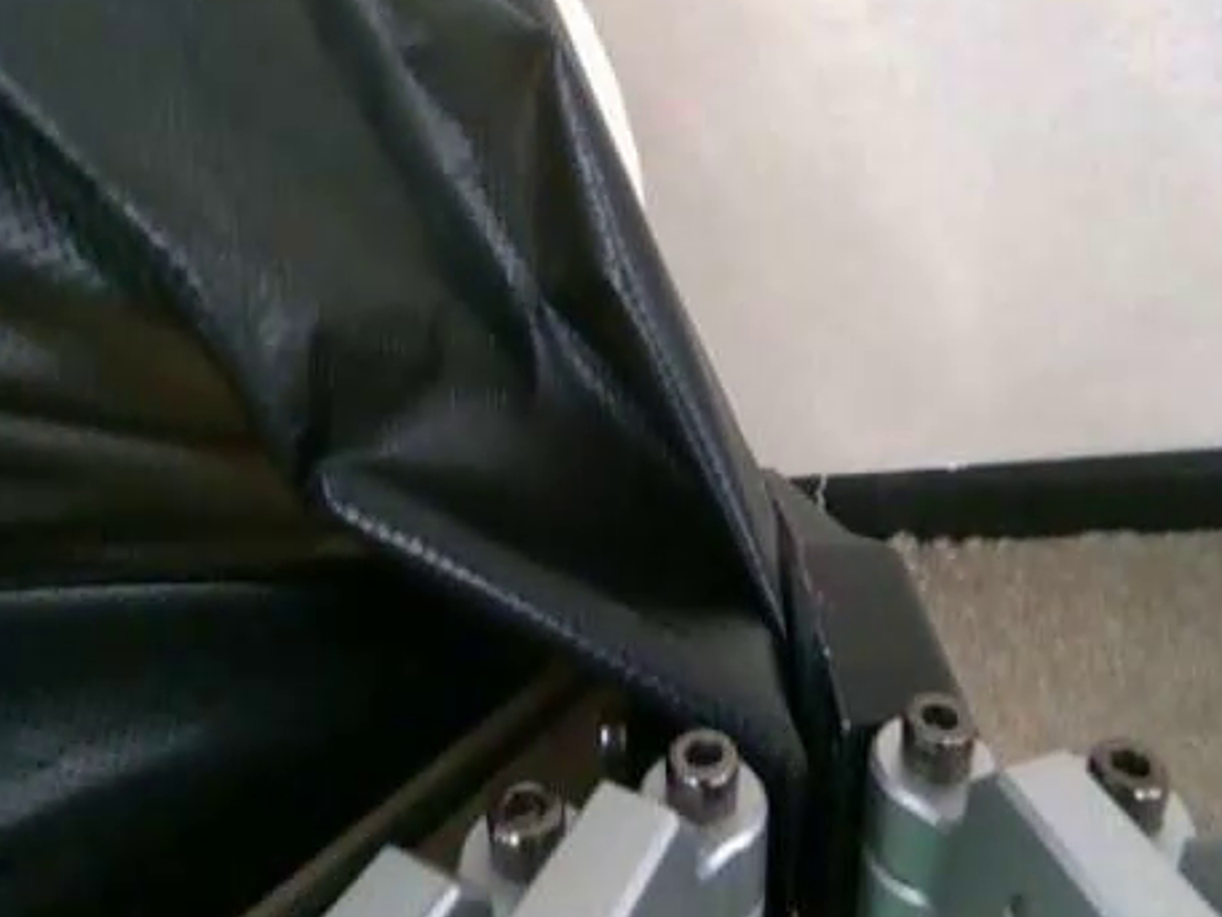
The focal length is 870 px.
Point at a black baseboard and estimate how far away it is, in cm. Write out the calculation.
Location: (1193, 482)
Edge pixels: (1166, 452), (1171, 529)
Size in the image = √((1171 - 1166)² + (529 - 452)²) = 77 px
True size ≈ 4.2 cm
Depth = focal length · true size / size in the image = 870 · 4.2 / 77 = 47.5 cm
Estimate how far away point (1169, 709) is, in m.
0.472
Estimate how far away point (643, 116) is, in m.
0.383
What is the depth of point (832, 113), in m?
0.370
